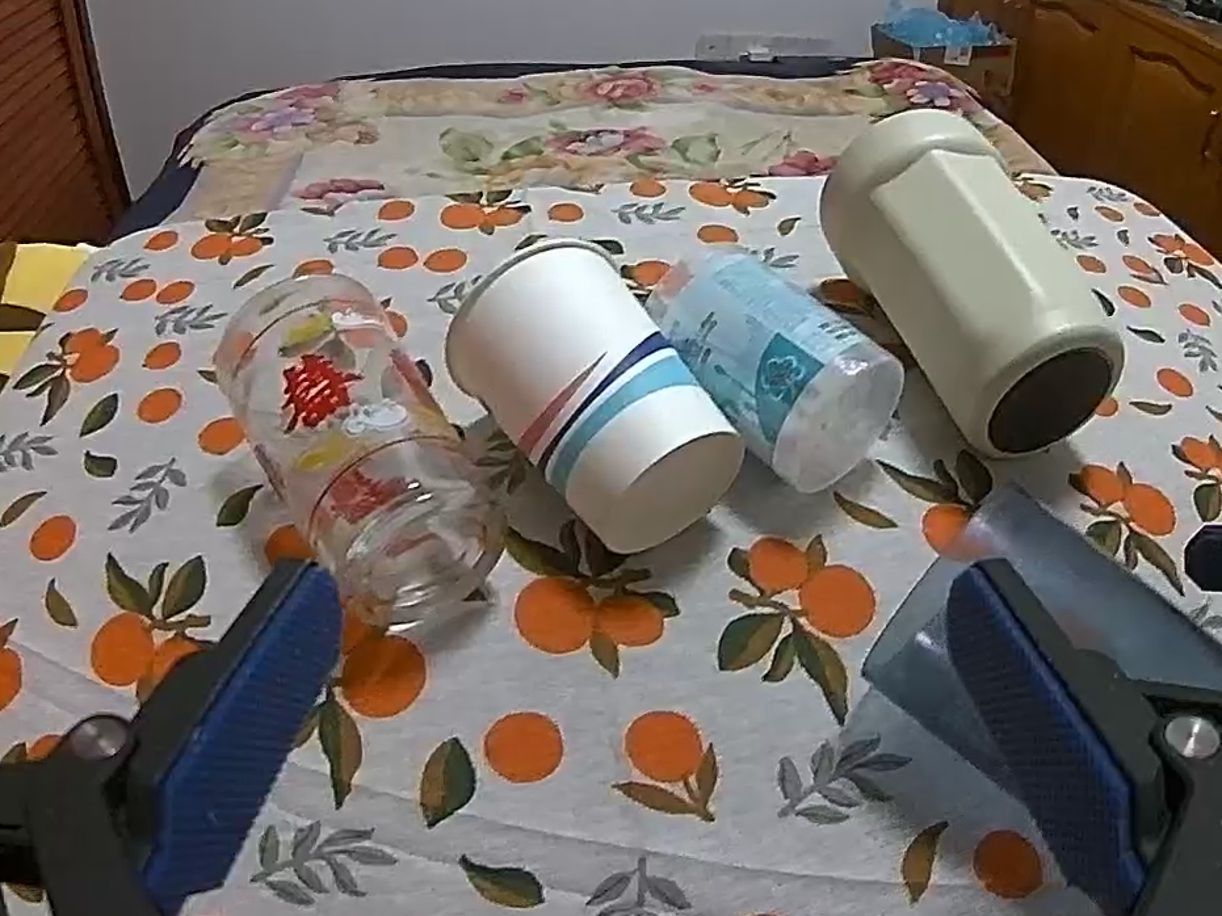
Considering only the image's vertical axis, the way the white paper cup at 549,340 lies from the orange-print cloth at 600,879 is up.
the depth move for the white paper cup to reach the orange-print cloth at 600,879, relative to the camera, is closer
